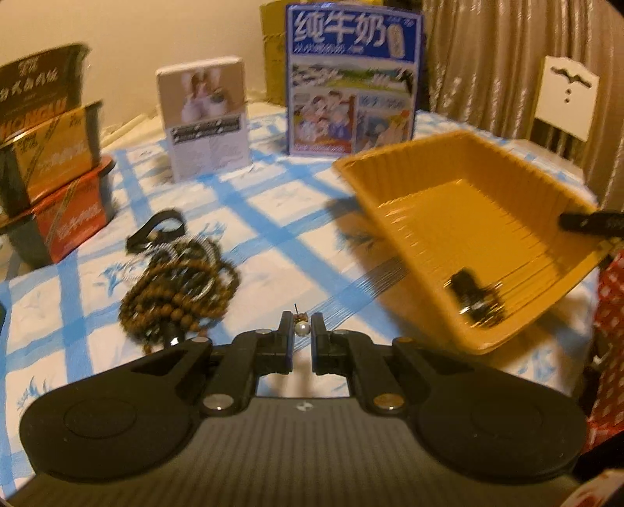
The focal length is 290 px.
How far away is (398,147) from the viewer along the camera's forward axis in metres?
0.331

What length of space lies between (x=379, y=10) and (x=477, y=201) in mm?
331

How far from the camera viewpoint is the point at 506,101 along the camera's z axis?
3.936 feet

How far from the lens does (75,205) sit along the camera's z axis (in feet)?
0.913

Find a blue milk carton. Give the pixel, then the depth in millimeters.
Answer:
(352, 78), 412 millimeters

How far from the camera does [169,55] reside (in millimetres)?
884

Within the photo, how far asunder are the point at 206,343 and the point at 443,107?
1990mm

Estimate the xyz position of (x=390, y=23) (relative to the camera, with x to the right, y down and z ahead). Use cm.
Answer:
(13.8, -35.6, 34.4)

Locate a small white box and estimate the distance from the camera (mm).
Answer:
(204, 117), 388 mm

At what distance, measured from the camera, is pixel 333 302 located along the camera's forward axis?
9.26 inches

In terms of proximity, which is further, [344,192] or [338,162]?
[344,192]

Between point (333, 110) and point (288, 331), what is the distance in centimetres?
43.4

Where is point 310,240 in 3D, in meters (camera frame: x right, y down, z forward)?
(0.007, -0.007, 0.303)

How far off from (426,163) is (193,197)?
320 mm

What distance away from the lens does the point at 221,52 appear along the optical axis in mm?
1002

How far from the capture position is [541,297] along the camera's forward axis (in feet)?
0.456

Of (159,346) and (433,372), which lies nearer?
(433,372)

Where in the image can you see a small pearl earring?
(300, 327)

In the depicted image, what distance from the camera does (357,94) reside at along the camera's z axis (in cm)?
42.9

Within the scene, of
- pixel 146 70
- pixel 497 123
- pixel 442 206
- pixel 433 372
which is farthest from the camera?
pixel 497 123

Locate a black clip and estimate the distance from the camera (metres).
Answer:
[157, 230], 0.314 metres

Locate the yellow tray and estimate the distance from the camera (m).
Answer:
[464,187], 0.346 m
